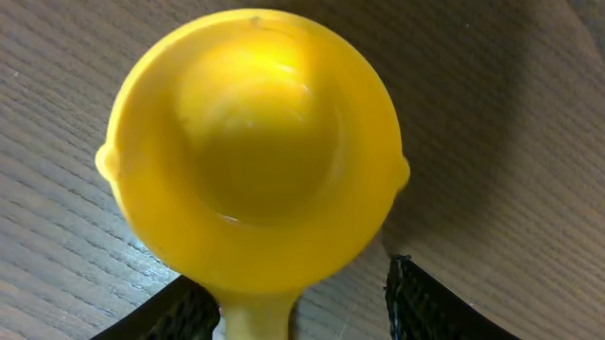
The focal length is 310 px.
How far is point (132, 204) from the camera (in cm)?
7.4
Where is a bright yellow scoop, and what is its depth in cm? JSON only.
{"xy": [255, 142], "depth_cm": 9.2}
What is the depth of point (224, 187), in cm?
9.3
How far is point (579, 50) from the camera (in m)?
0.099
